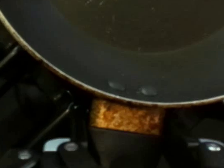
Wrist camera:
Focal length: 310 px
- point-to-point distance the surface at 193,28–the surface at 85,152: 111 mm
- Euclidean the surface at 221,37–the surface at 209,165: 100 mm
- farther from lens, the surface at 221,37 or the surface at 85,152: the surface at 221,37
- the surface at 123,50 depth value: 189 mm
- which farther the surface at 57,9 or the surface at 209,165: the surface at 57,9
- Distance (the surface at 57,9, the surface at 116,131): 81 mm
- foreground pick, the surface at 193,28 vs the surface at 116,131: the surface at 116,131
